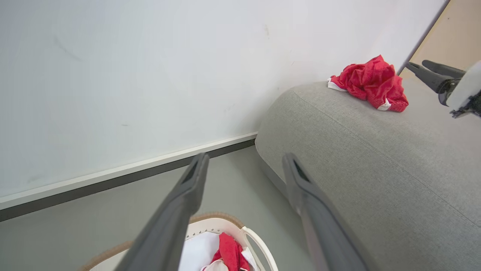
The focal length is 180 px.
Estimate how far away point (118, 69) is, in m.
0.355
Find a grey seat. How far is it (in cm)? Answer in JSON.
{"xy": [391, 162], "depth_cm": 33.9}
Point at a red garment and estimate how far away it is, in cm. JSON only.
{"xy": [369, 79], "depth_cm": 42.7}
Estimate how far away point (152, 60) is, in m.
0.381
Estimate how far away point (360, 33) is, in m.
0.744
